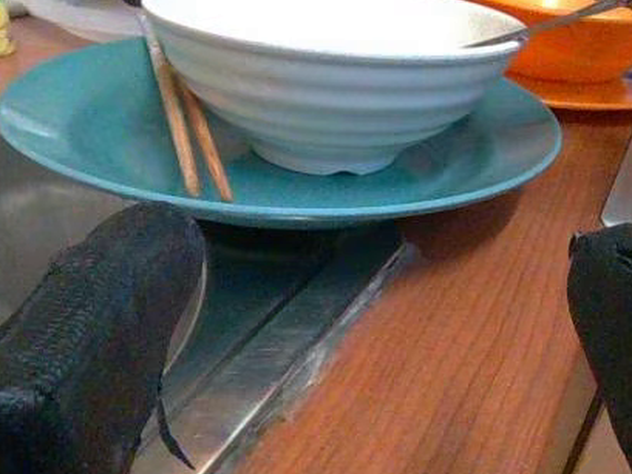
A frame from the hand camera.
Q1. Is the surface at 44,240 more distant from the camera than 700 mm? True or false?
A1. False.

Q2. Which is closer to the camera if you compare the surface at 444,155 and the surface at 295,263?
A2. surface at 295,263

Q3. Work out how far the surface at 312,147 is from the camera's viewpoint. In millimetres, please. Number only.
A3. 245

Q4. Please estimate how far the surface at 433,470 lies from the surface at 44,240. In millimetres, please. Number only.
A4. 265

